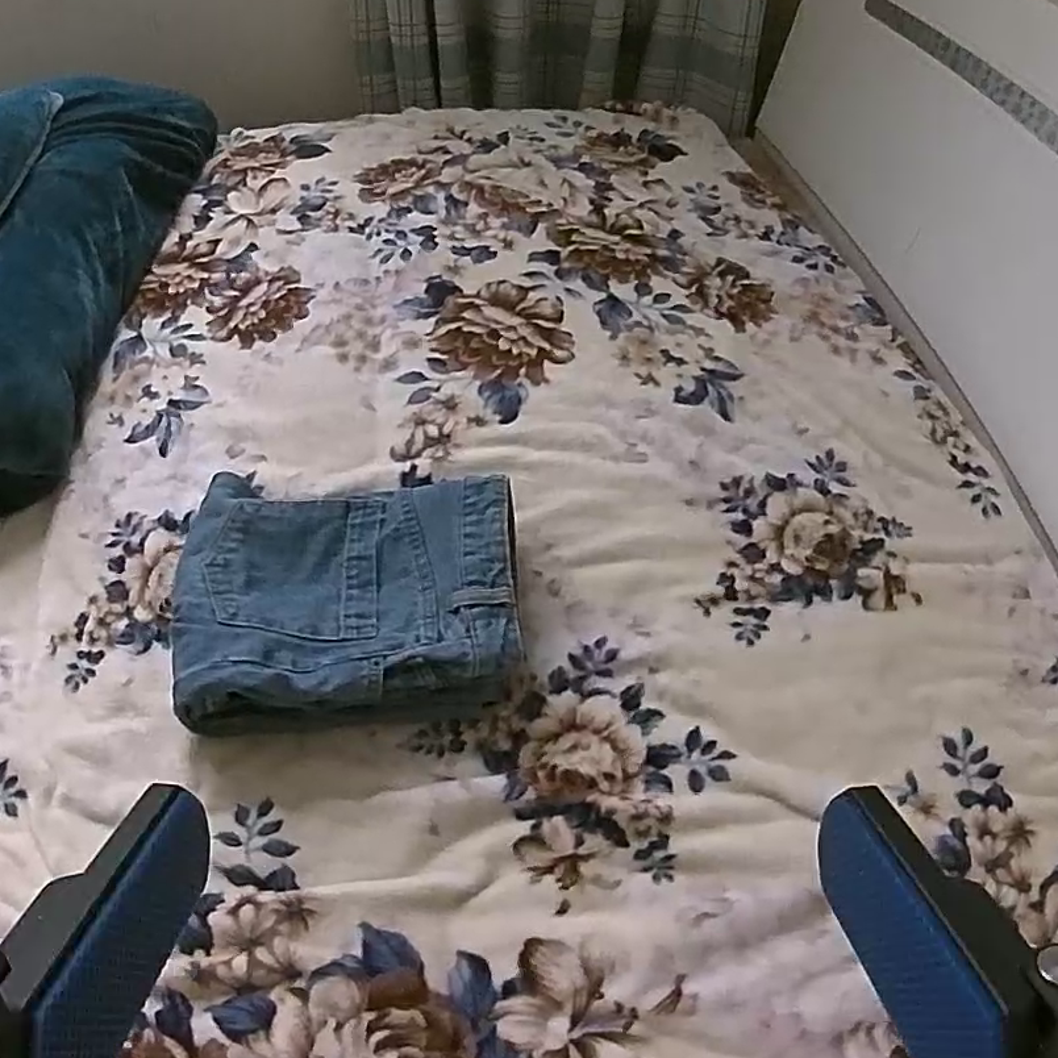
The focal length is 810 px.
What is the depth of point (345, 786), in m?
0.556
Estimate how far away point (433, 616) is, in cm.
57.9
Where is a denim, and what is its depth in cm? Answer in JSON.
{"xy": [336, 609], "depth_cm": 59.3}
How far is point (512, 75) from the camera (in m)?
1.238
